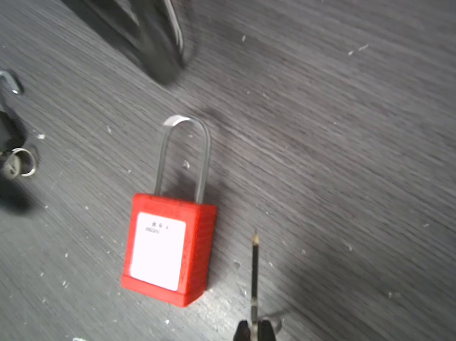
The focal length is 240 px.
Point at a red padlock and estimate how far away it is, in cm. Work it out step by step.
Position in the image: (171, 224)
Opposite edges: (133, 204), (215, 215)
Apparent span = sqrt((215 - 133)**2 + (215 - 204)**2) = 83 px
Actual span ~ 4.1 cm
Depth = focal length * actual span / apparent span = 240 * 4.1 / 83 = 11.9 cm
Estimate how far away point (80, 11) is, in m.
0.090
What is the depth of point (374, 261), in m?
0.108
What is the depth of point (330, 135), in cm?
11.6
